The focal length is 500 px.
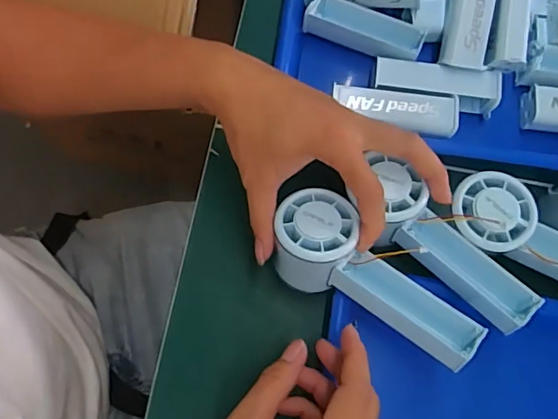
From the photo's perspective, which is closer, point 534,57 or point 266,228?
point 266,228

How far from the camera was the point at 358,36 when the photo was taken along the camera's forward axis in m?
0.429

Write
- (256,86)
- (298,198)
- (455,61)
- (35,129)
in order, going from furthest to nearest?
(35,129)
(455,61)
(298,198)
(256,86)

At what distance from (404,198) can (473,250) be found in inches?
2.36

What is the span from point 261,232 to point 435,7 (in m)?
0.260

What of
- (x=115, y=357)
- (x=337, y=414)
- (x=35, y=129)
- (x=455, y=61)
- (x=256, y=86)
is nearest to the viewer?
(x=337, y=414)

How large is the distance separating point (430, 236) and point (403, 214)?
0.107 feet

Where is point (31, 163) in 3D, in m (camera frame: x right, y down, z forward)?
(-0.629, -0.116, 1.235)

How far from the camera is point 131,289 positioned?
49.9 cm

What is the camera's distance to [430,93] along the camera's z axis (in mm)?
413

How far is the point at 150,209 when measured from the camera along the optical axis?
581mm

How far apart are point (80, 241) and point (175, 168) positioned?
0.591 meters

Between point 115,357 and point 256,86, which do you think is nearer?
point 256,86

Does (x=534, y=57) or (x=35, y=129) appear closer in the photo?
(x=534, y=57)

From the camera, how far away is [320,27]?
43.4cm

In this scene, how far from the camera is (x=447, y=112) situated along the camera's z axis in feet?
1.345

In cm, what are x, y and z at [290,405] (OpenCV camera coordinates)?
(0.7, 13.0, 33.2)

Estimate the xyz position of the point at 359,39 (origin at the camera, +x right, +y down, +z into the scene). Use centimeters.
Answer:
(6.8, -14.5, 43.2)

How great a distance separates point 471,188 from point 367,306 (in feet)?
0.370

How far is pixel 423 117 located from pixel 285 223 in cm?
15.6

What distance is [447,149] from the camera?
1.332 ft

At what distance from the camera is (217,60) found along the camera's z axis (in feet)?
1.048

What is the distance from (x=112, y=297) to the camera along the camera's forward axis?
1.625 ft
